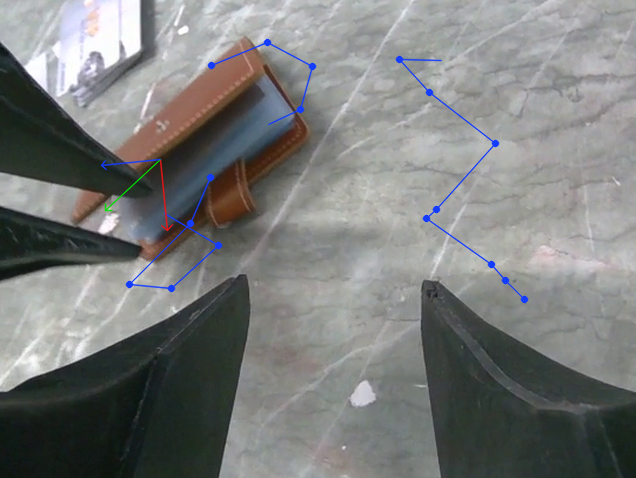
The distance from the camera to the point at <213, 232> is 24.8 cm.
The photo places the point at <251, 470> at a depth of 19.9 cm.
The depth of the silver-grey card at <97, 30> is 34.1 cm.
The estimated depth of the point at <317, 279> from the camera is 21.3 cm.
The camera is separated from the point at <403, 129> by 21.6 cm.
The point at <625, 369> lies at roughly 15.0 cm from the camera.
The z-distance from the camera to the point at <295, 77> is 25.7 cm.
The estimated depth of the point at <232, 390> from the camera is 13.2 cm.
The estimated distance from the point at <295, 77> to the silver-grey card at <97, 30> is 16.8 cm.
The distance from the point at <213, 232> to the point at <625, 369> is 17.9 cm.
